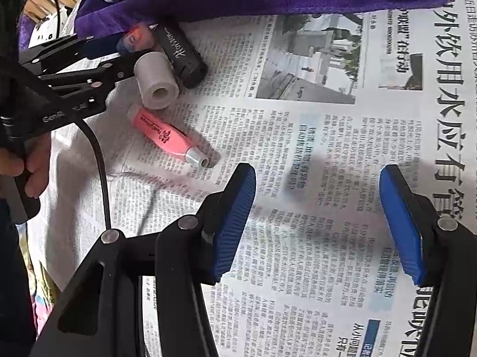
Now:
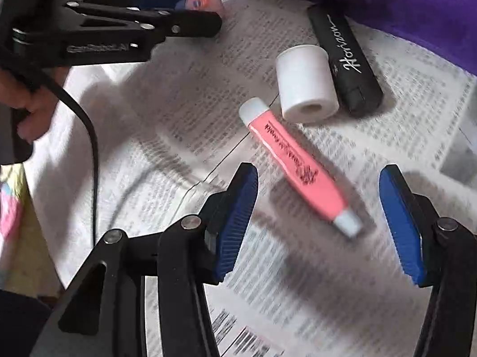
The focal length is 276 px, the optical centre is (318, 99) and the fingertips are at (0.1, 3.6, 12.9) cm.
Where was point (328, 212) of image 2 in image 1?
[180, 154]
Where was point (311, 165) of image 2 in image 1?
[167, 129]
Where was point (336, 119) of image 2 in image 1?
[183, 95]
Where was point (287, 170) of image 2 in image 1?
[155, 139]
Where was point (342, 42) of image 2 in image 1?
[174, 41]
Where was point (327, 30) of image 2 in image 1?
[165, 38]
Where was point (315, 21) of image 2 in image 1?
[159, 36]
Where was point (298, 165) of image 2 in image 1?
[159, 133]
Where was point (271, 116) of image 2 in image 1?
[144, 111]
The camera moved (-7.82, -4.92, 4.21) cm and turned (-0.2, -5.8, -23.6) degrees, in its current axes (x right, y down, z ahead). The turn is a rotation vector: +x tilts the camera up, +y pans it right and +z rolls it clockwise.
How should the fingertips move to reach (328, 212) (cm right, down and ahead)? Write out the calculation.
Match in image 1: (180, 154)
Lens distortion: too large to triangulate
Estimated depth: about 11.4 cm
Right of the camera: about 0.5 cm
Down from the camera: about 4.9 cm
From the fingertips = (right, down, depth) - fingertips = (0.5, 4.9, 11.4) - (0.1, 3.6, 12.9) = (0.4, 1.3, -1.5) cm
Would closing now pinch that exact spot? yes
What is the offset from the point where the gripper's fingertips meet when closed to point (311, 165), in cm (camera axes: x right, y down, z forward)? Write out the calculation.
Match in image 1: (167, 129)
Lens distortion: too large to triangulate
Estimated depth: about 12.5 cm
Right of the camera = (x - centre x) * depth / focal length = (311 - 318) * 12.5 / 276 = -0.3 cm
Down from the camera = (y - centre y) * depth / focal length = (165 - 99) * 12.5 / 276 = 3.0 cm
From the fingertips = (right, down, depth) - fingertips = (-0.3, 3.0, 12.5) - (0.1, 3.6, 12.9) = (-0.4, -0.6, -0.4) cm
Would closing now pinch that exact spot? yes
